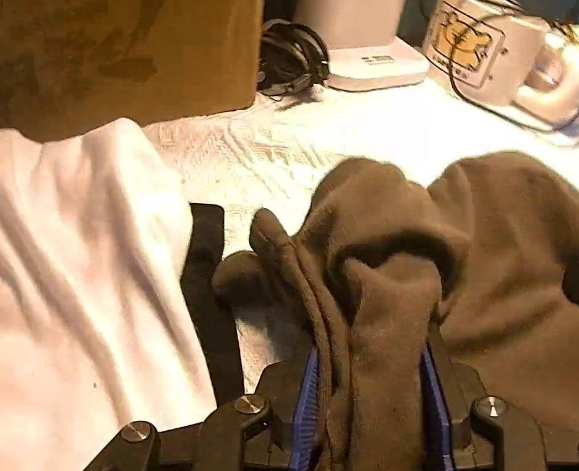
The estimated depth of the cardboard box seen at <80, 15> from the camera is 0.137 m.
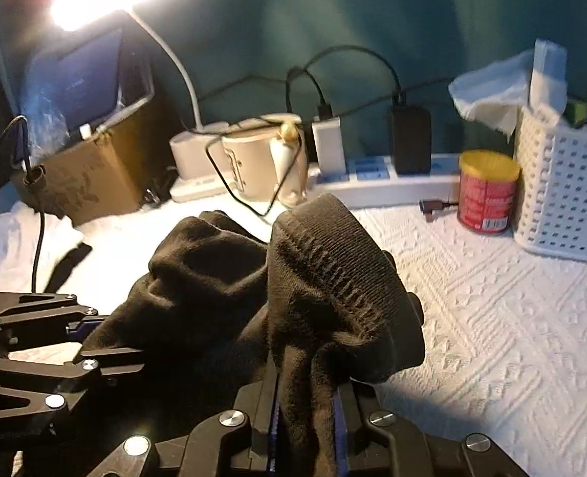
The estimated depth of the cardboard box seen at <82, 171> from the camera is 0.374 m.
